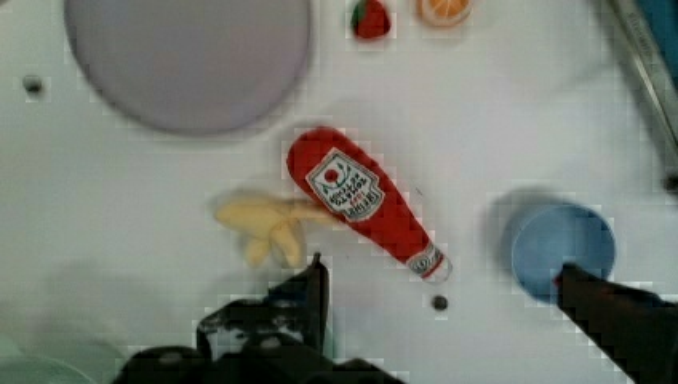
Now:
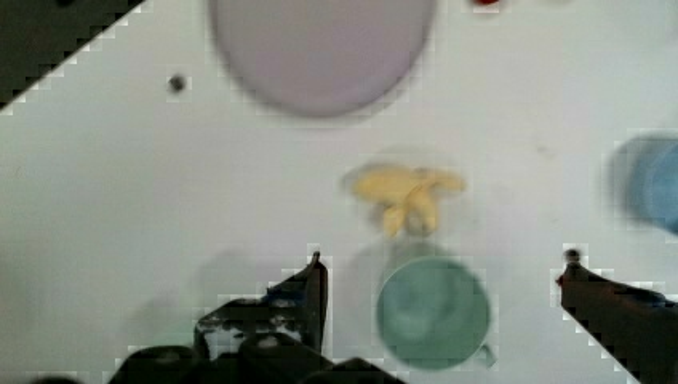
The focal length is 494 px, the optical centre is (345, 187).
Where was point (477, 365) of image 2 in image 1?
hidden
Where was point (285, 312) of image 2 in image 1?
on the gripper
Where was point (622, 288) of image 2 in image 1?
on the gripper
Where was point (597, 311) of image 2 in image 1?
on the gripper
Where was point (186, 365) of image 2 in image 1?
on the gripper
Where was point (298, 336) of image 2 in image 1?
on the gripper
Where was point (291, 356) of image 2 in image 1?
on the gripper
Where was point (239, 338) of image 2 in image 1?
on the gripper
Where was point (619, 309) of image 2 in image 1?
on the gripper
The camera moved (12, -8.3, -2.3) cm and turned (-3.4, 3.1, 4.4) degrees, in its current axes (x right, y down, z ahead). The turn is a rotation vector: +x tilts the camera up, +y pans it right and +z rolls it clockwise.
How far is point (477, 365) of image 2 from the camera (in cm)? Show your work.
Same point in image 1: hidden, so can't triangulate
Estimated depth ≈ 55.5 cm
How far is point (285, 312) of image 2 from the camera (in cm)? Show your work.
Same point in image 1: it moves with the camera, so can't triangulate
Estimated depth ≈ 11.9 cm
